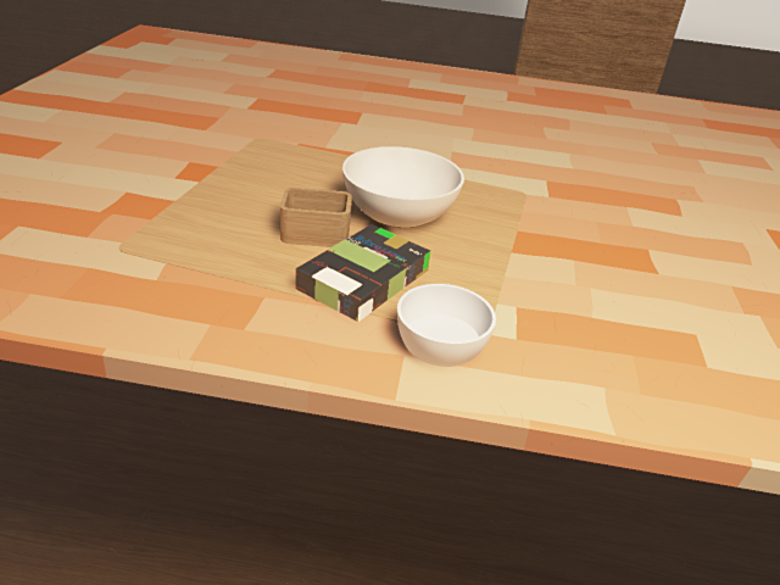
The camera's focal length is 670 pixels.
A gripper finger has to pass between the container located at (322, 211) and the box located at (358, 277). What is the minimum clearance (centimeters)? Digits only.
1.5
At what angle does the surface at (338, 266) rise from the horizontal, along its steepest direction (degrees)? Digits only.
0
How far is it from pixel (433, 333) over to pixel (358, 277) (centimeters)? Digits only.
9.0
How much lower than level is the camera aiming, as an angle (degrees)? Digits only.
35
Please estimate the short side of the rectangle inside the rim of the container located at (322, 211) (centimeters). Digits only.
4.5
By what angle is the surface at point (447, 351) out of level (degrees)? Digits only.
81
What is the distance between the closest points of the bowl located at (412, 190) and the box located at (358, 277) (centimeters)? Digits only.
1.9
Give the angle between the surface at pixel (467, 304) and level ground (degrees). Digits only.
79
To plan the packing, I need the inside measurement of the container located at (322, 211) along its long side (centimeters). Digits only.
6.5
